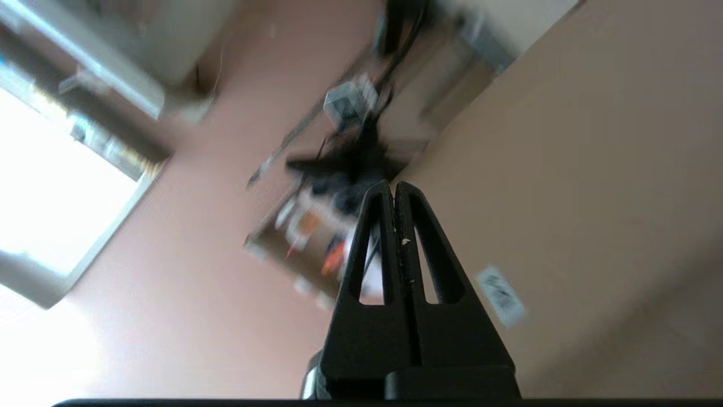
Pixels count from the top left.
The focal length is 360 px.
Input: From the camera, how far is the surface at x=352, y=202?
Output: approx. 0.42 metres
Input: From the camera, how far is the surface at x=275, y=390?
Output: approx. 1.86 metres
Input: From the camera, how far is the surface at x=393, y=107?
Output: approx. 1.40 metres
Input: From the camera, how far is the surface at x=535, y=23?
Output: approx. 0.79 metres
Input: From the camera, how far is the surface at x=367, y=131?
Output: approx. 0.44 metres
